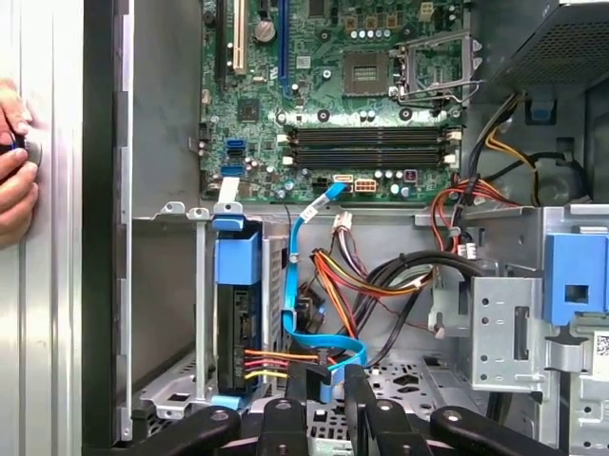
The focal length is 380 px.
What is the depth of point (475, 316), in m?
0.199
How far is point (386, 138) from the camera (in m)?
0.340
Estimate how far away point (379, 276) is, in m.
0.311
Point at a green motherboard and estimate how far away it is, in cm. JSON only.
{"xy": [333, 95], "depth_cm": 35.2}
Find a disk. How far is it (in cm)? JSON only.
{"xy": [236, 324], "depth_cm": 22.5}
